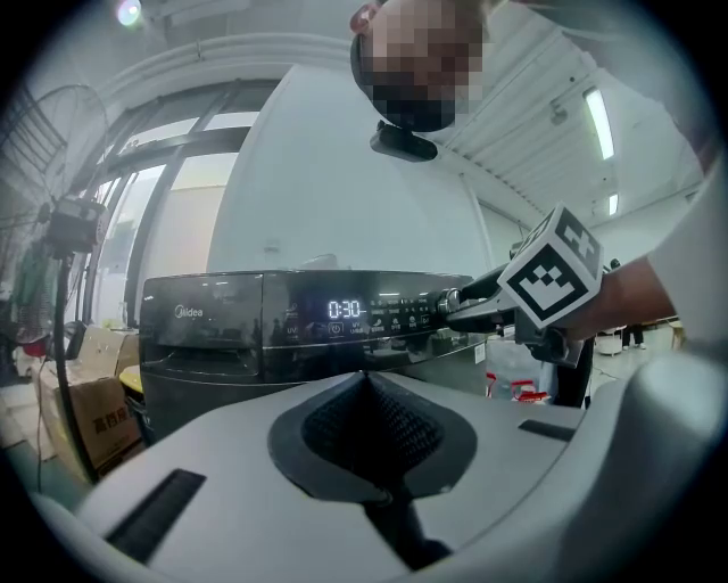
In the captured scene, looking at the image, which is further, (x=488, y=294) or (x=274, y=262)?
(x=274, y=262)

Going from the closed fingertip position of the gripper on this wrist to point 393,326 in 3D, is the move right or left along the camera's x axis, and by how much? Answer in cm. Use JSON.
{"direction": "right", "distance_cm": 3.6}

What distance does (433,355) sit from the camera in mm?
229

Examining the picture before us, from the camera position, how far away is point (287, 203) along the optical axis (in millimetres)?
1062

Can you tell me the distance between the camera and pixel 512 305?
0.465 ft

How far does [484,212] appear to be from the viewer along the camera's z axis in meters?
2.04

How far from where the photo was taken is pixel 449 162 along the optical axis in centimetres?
170.8

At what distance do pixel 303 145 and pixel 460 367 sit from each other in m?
1.79

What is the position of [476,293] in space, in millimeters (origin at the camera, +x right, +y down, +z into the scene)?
(197, 5, 266)

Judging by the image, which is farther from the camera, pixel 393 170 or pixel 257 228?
pixel 393 170

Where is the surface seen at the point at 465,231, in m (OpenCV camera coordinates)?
(1.076, -0.616, 1.574)

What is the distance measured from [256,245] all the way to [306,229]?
34.3 centimetres

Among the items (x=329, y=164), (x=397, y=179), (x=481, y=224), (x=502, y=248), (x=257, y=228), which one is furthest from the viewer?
(x=502, y=248)

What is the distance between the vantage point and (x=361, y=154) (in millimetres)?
1323

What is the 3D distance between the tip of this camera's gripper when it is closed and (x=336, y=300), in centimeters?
13.1

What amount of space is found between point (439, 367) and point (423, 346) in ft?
0.16

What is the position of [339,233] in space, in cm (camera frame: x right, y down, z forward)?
(-16.2, -39.4, 114.8)

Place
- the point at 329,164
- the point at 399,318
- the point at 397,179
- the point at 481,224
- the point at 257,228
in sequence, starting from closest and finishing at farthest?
the point at 399,318 → the point at 257,228 → the point at 329,164 → the point at 397,179 → the point at 481,224

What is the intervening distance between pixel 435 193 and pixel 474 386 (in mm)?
1824

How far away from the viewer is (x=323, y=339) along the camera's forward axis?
0.21 metres

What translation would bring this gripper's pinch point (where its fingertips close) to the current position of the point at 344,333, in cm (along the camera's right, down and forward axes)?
(-3.3, 0.3, 10.9)

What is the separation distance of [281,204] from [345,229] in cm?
48.6

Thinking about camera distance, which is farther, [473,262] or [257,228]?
[473,262]

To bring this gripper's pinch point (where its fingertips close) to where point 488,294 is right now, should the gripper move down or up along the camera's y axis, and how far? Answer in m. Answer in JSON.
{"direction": "up", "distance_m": 0.047}

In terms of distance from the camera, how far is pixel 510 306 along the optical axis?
0.14 metres

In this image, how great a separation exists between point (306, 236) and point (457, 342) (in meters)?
1.08

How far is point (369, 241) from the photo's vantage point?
1.21m
